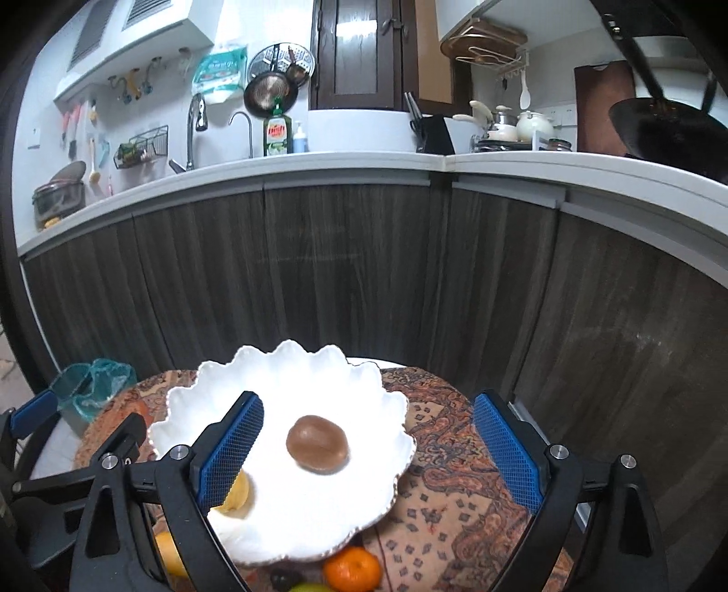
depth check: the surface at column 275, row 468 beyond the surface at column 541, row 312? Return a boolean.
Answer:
false
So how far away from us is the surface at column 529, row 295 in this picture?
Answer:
37.5 cm
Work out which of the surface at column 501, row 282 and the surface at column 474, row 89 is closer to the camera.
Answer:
the surface at column 501, row 282
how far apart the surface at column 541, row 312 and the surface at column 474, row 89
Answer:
127.8 cm
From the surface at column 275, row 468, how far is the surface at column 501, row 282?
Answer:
44.4 cm
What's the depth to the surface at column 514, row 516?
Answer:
20.2 cm
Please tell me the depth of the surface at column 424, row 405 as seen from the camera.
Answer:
36.1 cm
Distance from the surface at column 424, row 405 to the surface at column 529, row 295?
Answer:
22.6 cm
